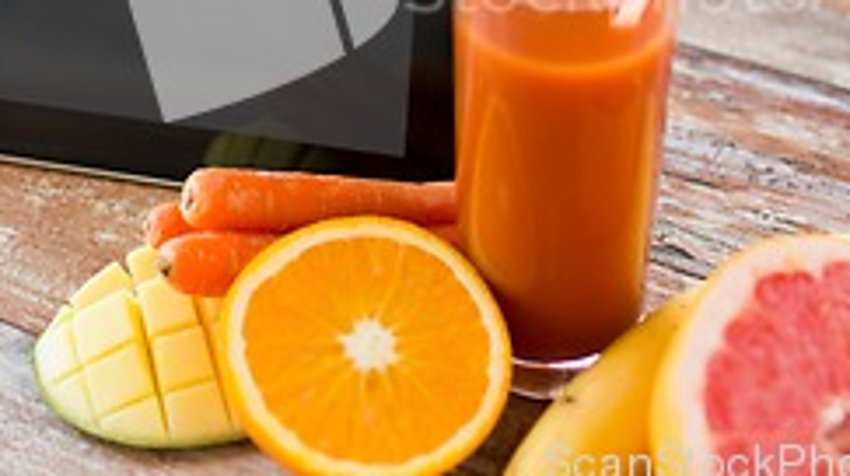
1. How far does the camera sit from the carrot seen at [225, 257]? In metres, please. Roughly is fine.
0.75 metres
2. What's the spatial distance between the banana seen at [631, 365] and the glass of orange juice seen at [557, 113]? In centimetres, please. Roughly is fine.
8 centimetres
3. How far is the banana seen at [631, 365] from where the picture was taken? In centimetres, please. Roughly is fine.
71 centimetres
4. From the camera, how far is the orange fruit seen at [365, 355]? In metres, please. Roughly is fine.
0.71 metres
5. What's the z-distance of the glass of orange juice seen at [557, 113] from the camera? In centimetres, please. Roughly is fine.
71 centimetres
